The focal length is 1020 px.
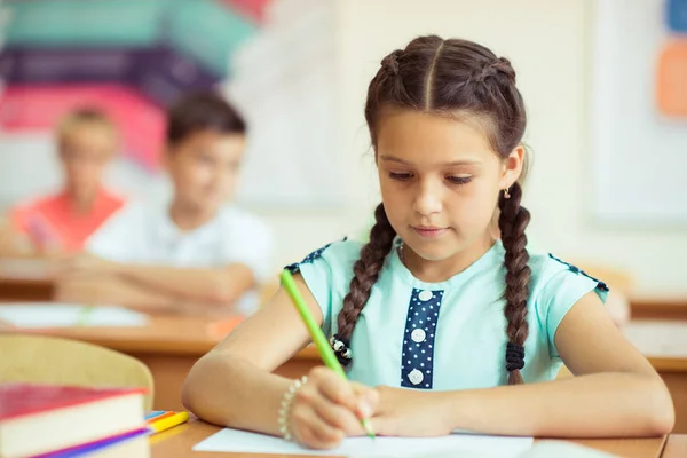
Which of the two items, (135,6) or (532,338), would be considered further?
(135,6)

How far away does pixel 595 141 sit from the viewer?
4176 millimetres

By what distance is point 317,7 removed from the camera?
4512 mm

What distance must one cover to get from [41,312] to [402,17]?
2.26m

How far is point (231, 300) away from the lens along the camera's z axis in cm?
333

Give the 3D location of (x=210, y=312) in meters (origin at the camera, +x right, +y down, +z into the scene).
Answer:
(-0.39, 0.24, 3.01)

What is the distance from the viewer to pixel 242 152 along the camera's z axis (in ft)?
11.5

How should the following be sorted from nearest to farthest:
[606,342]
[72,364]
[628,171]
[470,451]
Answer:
[470,451] < [606,342] < [72,364] < [628,171]

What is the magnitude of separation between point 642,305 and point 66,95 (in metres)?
2.84

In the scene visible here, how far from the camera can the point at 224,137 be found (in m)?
3.41

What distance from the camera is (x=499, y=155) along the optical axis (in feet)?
4.56

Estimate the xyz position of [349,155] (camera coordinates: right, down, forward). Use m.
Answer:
(0.03, -0.32, 4.50)

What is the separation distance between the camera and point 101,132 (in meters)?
4.86

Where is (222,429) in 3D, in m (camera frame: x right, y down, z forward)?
(-0.15, 0.24, 1.24)

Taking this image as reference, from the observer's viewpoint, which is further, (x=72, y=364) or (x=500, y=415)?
(x=72, y=364)

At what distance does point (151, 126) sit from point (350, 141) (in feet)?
3.22

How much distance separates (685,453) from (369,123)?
24.1 inches

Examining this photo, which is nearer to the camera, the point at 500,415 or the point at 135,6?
the point at 500,415

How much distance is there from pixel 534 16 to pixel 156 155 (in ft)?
6.04

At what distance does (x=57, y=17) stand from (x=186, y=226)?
1.86 metres

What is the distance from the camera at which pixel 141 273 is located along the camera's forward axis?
10.8ft

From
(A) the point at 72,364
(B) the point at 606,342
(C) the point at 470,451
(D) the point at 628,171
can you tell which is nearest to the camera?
(C) the point at 470,451

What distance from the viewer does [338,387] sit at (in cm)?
105
